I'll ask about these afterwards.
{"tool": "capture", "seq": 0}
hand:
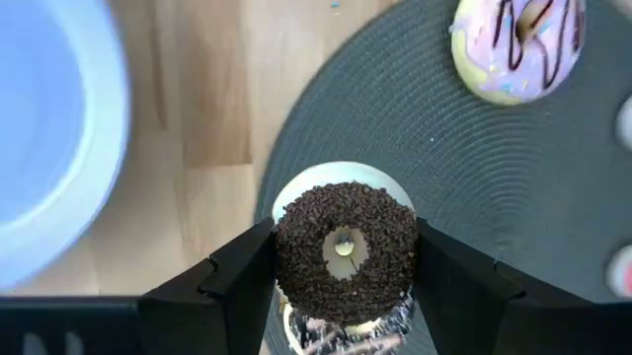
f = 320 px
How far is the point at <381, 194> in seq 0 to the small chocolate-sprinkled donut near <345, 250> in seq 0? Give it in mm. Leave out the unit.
19
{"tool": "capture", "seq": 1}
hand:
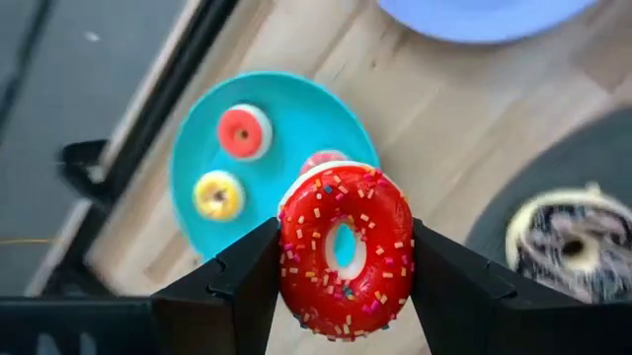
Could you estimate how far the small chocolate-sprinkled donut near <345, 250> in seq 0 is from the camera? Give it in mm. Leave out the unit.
91
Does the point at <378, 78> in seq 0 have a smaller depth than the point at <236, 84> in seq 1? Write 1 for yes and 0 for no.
1
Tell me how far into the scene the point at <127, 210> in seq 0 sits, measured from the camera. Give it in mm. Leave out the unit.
177
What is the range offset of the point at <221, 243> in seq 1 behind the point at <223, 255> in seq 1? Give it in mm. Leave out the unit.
241
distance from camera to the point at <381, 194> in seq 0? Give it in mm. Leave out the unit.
89
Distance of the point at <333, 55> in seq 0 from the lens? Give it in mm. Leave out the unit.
189
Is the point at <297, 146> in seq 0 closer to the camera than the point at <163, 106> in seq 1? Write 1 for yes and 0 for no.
1
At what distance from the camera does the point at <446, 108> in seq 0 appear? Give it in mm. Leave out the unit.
210
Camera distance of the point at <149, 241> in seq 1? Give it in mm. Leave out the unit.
360
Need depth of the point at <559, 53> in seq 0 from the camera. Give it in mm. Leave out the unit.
189
